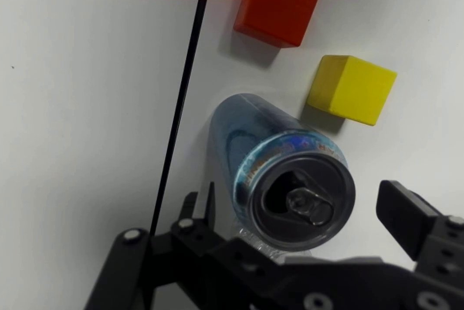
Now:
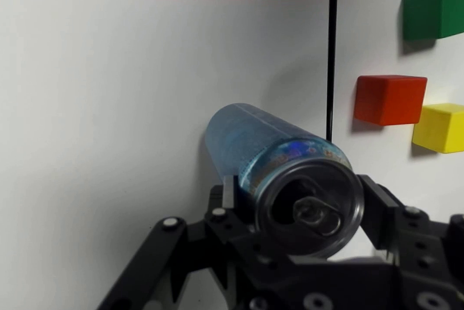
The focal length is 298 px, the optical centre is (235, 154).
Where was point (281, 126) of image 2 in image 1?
moved
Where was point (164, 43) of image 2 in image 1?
out of view
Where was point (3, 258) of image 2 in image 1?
out of view
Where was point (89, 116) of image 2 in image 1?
out of view
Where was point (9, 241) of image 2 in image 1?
out of view
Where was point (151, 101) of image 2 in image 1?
out of view
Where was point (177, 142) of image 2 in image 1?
out of view
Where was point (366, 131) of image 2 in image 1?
[248, 57]
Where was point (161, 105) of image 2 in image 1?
out of view
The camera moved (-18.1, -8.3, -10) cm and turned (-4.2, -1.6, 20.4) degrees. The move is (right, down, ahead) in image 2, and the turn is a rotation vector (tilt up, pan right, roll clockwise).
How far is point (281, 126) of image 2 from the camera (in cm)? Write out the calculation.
Same point in image 1: it moved, so can't triangulate
Estimated depth: about 17.1 cm
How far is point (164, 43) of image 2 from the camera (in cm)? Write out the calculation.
Same point in image 1: out of view, so can't triangulate
Estimated depth: about 28.8 cm
